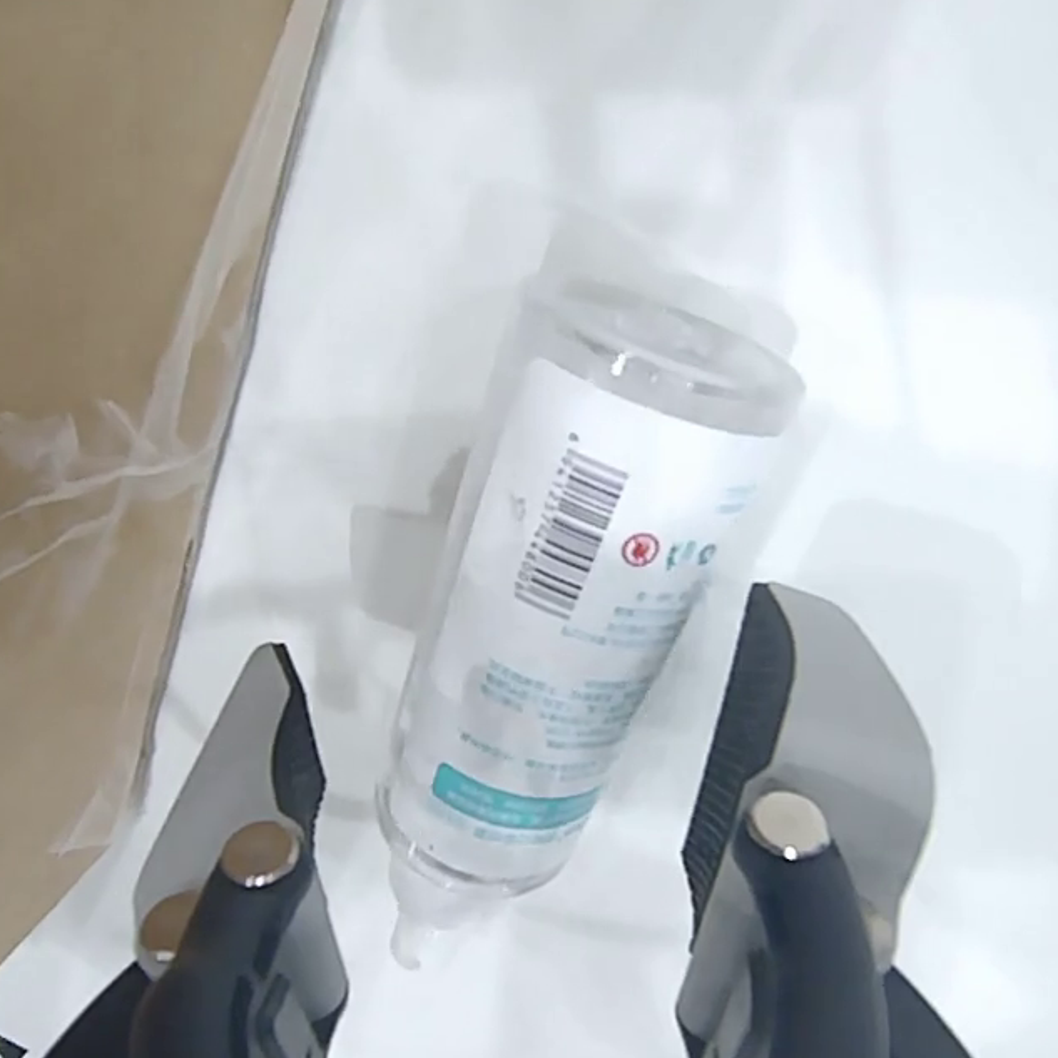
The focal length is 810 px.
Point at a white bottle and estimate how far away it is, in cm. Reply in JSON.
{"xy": [629, 435], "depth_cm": 9.8}
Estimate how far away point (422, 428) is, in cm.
14.6
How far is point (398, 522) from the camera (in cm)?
15.6
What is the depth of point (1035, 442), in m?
0.12
